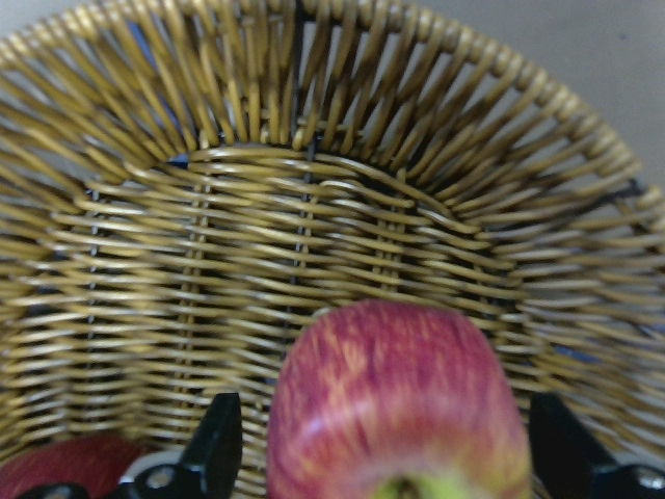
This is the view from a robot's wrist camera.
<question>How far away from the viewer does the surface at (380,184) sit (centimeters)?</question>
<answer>17.2 cm</answer>
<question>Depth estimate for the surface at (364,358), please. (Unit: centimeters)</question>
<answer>12.7 cm</answer>
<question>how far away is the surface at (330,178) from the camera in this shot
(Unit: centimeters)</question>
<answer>17.1 cm</answer>
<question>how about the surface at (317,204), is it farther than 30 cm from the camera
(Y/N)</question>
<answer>N</answer>
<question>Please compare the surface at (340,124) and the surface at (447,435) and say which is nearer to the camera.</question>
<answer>the surface at (447,435)</answer>
